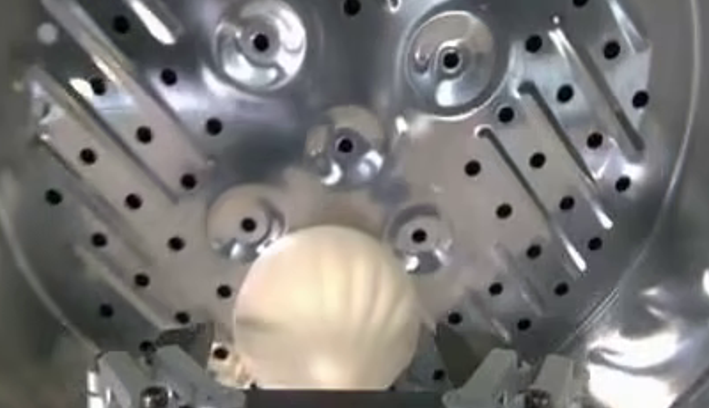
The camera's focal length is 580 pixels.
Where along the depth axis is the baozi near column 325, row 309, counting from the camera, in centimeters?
Maybe 23.2 cm.
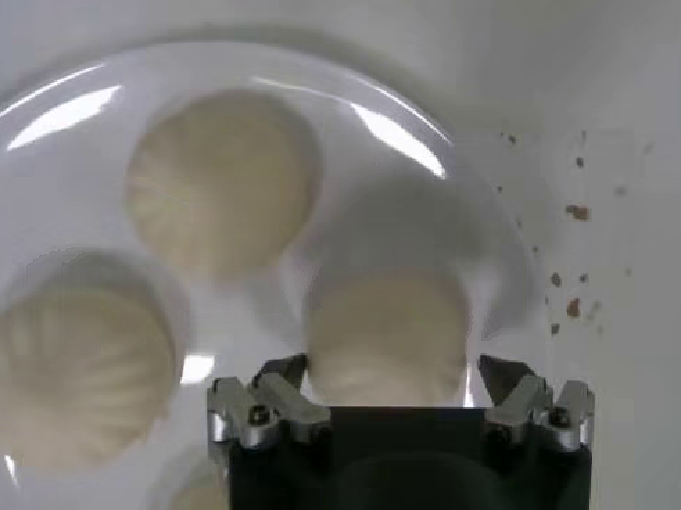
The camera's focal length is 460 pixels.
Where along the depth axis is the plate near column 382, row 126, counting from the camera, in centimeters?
Maybe 23.3 cm.
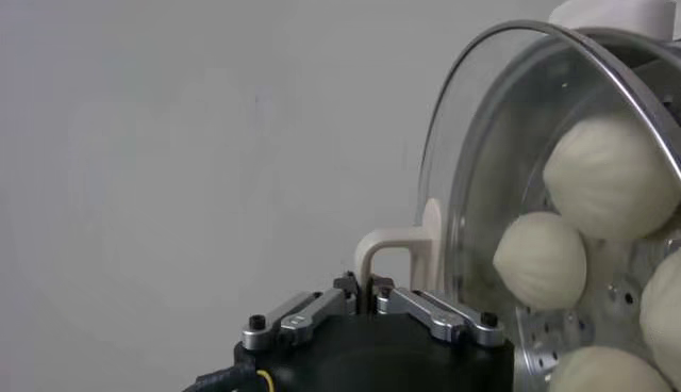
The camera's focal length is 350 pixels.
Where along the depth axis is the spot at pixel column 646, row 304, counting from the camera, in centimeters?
Maybe 15.4 cm.
